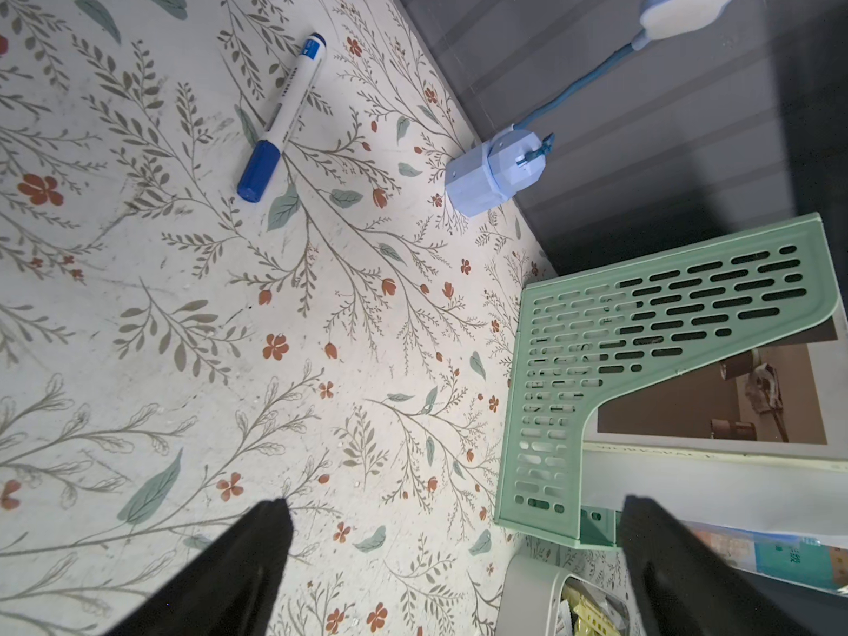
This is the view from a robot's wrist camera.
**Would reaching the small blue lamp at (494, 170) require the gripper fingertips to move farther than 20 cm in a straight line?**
Yes.

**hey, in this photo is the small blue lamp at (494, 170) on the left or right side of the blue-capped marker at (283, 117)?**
right

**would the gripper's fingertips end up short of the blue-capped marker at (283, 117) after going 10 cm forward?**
Yes.

